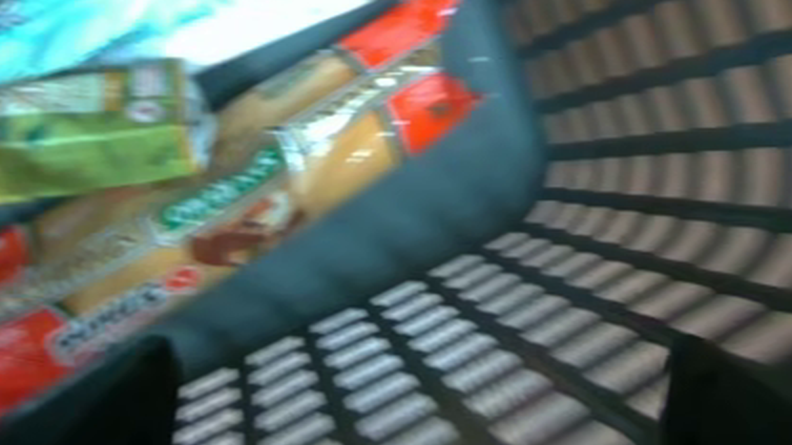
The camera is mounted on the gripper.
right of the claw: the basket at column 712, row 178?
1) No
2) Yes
2)

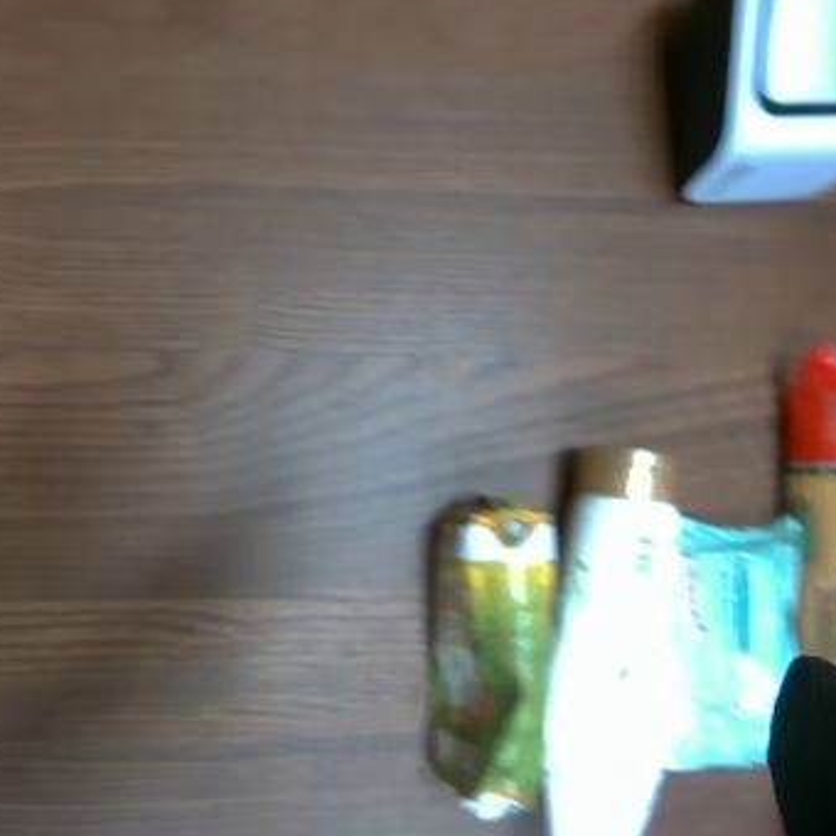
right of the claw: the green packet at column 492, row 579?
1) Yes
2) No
1)

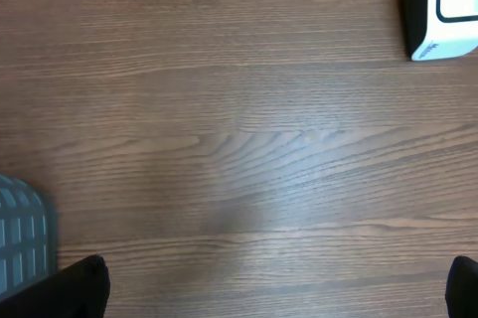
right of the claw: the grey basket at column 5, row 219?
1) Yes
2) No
2)

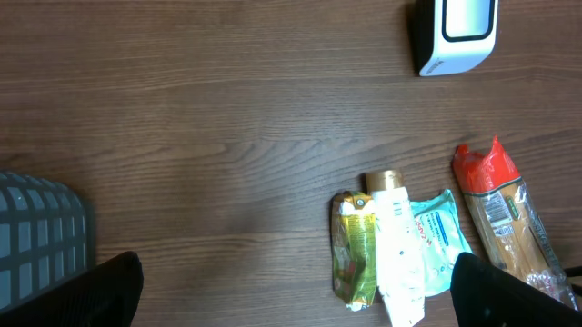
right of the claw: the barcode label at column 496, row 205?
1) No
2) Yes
2)

